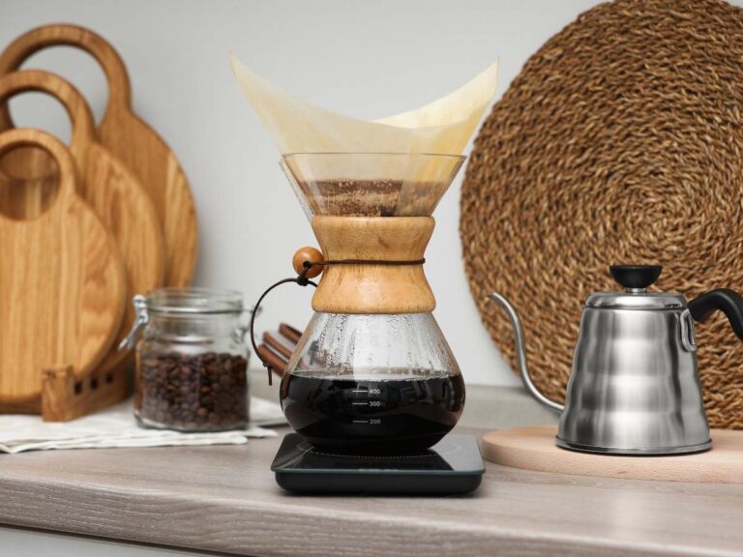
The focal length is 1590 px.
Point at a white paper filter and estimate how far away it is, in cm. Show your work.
Location: (364, 133)
Endpoints: (259, 116), (478, 122)
Size in pixels = √((478 - 259)² + (122 - 116)²) = 219 px
Actual size ≈ 15.2 cm
Depth = focal length × actual size / size in pixels = 1590 × 15.2 / 219 = 110.4 cm
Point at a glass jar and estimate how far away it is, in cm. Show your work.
Location: (192, 361)
Endpoints: (188, 288), (194, 430)
Size in pixels = √((194 - 188)² + (430 - 288)²) = 142 px
Actual size ≈ 11.9 cm
Depth = focal length × actual size / size in pixels = 1590 × 11.9 / 142 = 133.2 cm
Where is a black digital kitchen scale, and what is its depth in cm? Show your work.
Location: (381, 470)
Endpoints: (271, 468), (484, 468)
Size in pixels = 484 - 271 = 213 px
Actual size ≈ 14.1 cm
Depth = focal length × actual size / size in pixels = 1590 × 14.1 / 213 = 105.3 cm
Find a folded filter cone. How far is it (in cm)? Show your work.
Location: (369, 148)
Endpoints: (276, 144), (461, 150)
Size in pixels = √((461 - 276)² + (150 - 144)²) = 185 px
Actual size ≈ 12.8 cm
Depth = focal length × actual size / size in pixels = 1590 × 12.8 / 185 = 110.0 cm
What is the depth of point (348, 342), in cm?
109.1
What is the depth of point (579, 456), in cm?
114.1
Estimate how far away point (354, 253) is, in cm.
109.5
